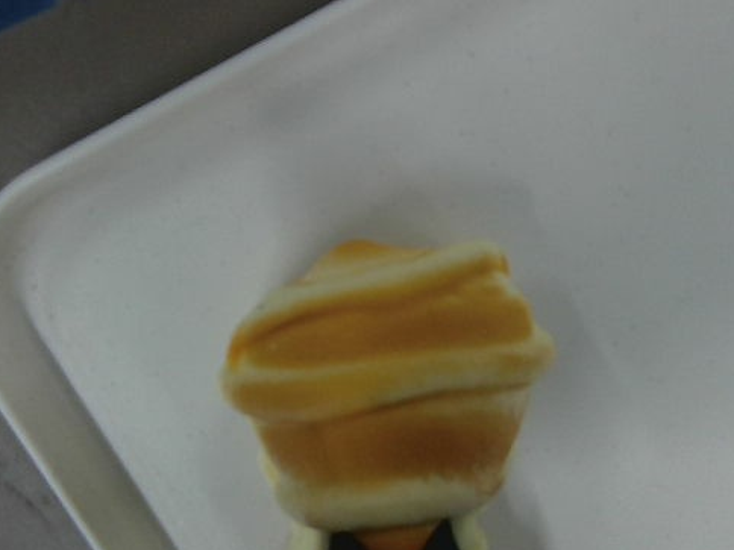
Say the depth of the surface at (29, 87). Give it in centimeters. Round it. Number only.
15
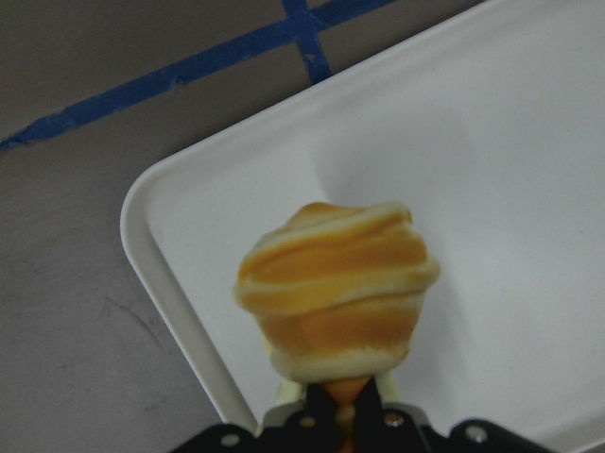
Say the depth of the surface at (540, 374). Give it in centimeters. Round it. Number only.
23
